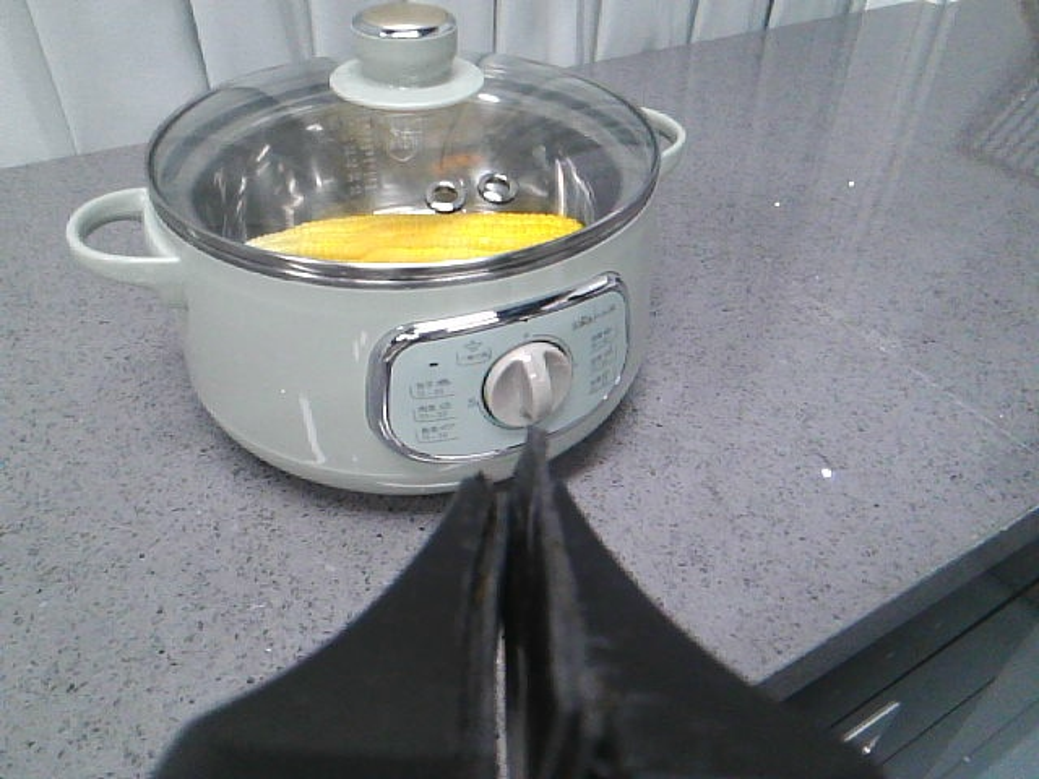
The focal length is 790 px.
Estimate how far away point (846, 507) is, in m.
0.386
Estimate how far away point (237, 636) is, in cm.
32.6
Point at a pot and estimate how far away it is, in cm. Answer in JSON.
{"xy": [374, 377], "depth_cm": 30.9}
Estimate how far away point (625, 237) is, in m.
0.337
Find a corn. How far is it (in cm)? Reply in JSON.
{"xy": [369, 236], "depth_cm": 40.2}
